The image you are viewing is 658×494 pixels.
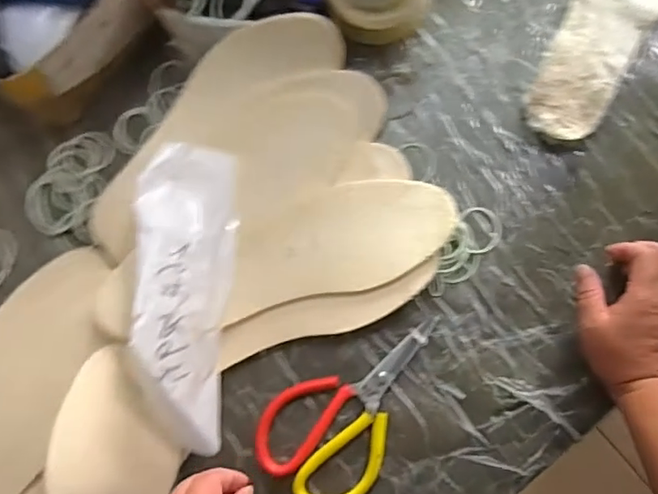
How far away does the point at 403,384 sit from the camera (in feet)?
1.557

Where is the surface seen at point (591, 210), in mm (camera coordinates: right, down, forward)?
(237, -32, 477)

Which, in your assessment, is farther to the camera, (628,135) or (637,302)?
(628,135)

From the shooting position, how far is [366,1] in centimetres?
49.4

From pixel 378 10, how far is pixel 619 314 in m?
0.324

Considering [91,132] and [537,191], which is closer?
[537,191]

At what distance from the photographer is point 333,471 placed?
474mm

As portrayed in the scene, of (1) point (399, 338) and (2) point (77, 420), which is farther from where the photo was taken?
(1) point (399, 338)

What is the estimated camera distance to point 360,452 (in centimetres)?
47.1

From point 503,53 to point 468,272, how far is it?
8.34 inches

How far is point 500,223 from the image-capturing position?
492 mm

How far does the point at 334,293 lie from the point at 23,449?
29.1cm

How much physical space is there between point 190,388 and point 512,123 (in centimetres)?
36.4

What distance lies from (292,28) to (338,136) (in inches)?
3.77

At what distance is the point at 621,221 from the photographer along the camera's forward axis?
48.2 cm

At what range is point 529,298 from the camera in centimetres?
47.8

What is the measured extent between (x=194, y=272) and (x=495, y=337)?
260 mm

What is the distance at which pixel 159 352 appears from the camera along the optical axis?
1.428 feet

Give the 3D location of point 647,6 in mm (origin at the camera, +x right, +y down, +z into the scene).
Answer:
(289, -216, 484)

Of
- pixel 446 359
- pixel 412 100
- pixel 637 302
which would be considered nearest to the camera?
pixel 637 302

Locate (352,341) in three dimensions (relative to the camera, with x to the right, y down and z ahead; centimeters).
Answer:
(2.3, 8.4, 48.9)

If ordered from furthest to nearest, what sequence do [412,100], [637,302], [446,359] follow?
[412,100] → [446,359] → [637,302]

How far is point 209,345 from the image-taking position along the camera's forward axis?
471 millimetres
